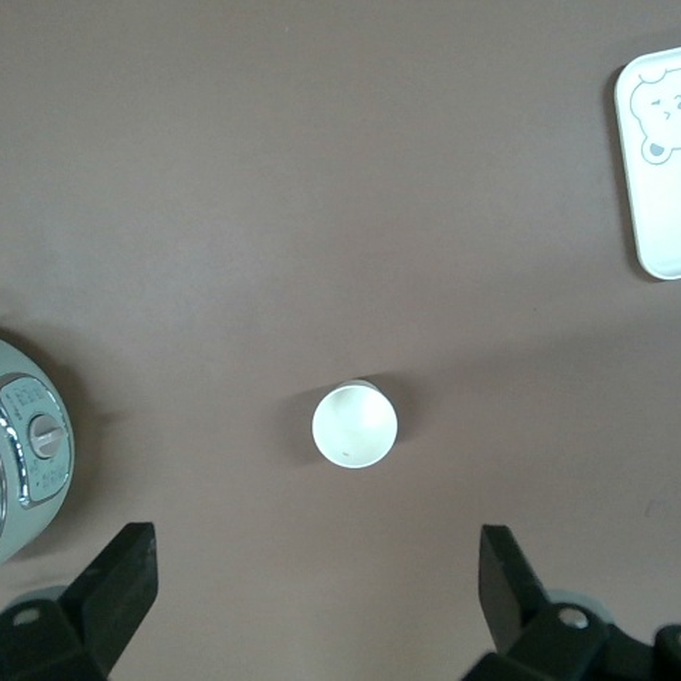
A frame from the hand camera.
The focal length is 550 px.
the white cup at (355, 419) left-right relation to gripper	right
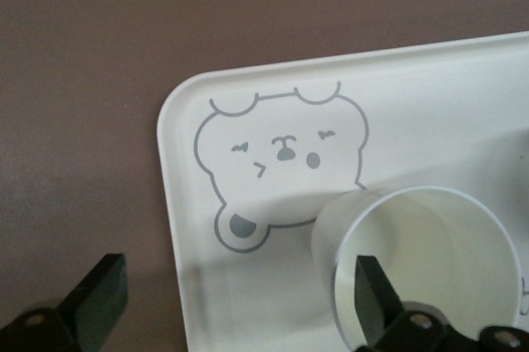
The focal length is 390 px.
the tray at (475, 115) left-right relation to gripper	right
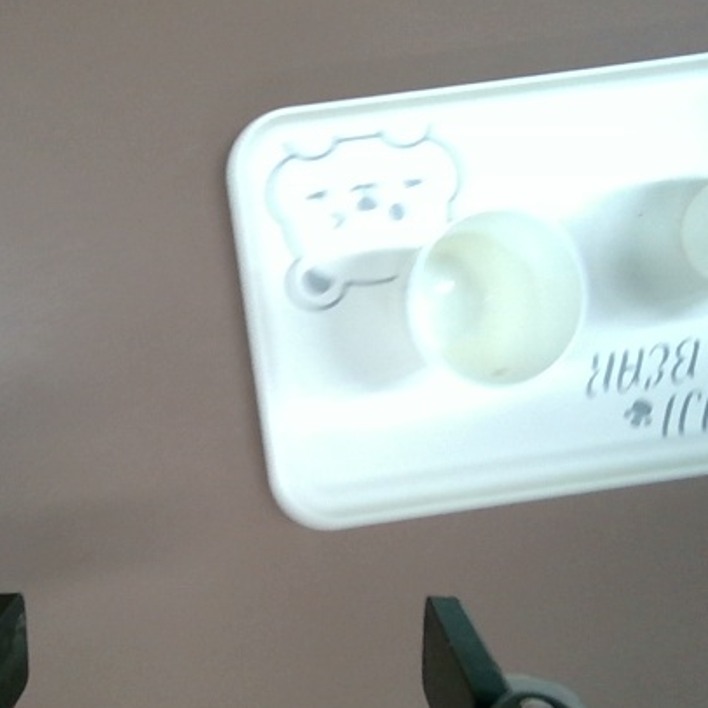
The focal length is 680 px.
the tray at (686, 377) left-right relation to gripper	right
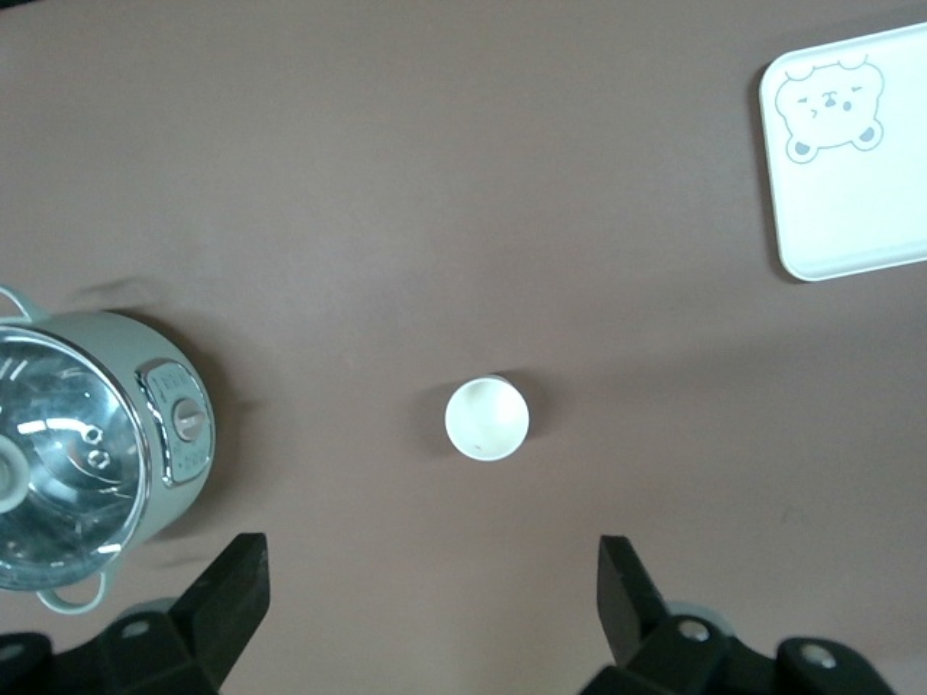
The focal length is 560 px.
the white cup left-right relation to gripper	right
